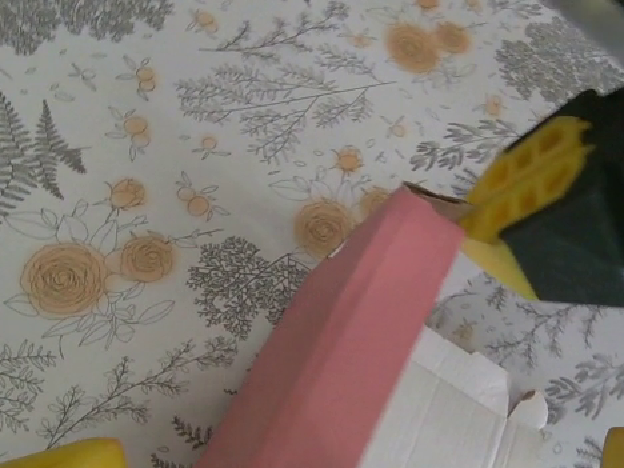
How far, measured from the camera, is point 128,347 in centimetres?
27.2

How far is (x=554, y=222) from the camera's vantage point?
152 millimetres

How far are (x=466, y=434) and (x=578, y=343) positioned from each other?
0.374ft

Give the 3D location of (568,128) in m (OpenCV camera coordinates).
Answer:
(0.084, -0.035, 0.166)

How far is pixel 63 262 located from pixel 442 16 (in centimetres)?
33.6

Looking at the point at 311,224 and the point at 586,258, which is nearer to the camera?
the point at 586,258

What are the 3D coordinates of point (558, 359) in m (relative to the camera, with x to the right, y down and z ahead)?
(0.167, 0.085, 0.336)

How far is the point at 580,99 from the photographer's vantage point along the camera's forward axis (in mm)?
171

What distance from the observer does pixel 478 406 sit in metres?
0.31

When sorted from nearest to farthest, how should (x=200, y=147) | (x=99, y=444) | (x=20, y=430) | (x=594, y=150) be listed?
(x=99, y=444) → (x=594, y=150) → (x=20, y=430) → (x=200, y=147)

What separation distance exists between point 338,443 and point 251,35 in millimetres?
300

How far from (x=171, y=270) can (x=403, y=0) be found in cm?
28.4

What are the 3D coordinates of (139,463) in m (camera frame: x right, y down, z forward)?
(-0.084, 0.112, 0.253)

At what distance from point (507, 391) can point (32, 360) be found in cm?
26.9

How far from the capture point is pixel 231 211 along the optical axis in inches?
12.39

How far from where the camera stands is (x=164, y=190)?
12.15 inches

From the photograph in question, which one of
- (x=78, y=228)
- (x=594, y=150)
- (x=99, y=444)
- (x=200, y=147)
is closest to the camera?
(x=99, y=444)

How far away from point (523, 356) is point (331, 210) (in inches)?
6.28

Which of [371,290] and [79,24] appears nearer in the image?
[371,290]

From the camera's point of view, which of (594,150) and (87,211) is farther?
(87,211)

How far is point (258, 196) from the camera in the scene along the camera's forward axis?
323mm

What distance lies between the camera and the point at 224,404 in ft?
0.90

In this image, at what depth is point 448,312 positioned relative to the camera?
32.7cm
